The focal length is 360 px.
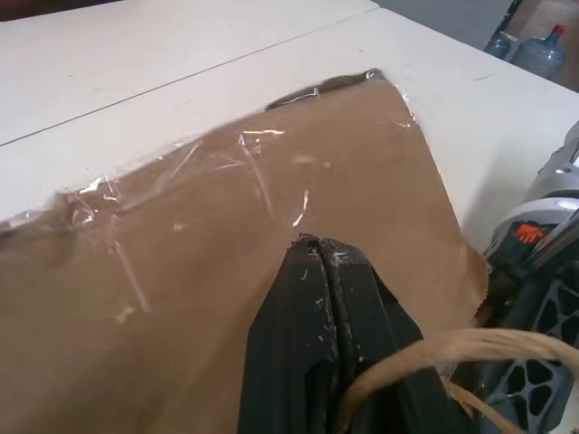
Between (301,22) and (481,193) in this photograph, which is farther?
(301,22)

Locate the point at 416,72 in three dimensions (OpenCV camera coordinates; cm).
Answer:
(14.5, -16.8, 40.2)

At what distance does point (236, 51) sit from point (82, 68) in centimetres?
13.9

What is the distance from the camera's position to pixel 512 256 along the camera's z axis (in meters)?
0.151

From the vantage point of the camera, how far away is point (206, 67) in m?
0.322

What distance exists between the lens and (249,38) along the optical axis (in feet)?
1.224

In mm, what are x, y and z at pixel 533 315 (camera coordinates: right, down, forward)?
(96, 38, 139)

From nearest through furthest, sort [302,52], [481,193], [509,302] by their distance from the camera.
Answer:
[509,302], [481,193], [302,52]

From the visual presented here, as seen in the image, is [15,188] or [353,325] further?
[15,188]

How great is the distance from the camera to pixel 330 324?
0.206ft

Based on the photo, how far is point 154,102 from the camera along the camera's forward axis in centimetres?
27.6

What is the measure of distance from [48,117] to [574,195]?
1.025ft

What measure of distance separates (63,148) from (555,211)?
10.65 inches

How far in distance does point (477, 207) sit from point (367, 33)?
299mm

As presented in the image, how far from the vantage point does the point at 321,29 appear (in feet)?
1.400

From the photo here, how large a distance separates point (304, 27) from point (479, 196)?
28.7 centimetres

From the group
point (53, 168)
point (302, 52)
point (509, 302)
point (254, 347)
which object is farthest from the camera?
point (302, 52)

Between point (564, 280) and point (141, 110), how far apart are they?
0.902 ft

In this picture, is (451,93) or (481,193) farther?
(451,93)

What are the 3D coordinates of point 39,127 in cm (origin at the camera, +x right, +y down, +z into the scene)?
(-16.7, -6.2, 23.6)

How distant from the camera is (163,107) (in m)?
0.274

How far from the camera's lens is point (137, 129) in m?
0.251

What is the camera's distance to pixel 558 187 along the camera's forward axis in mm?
167
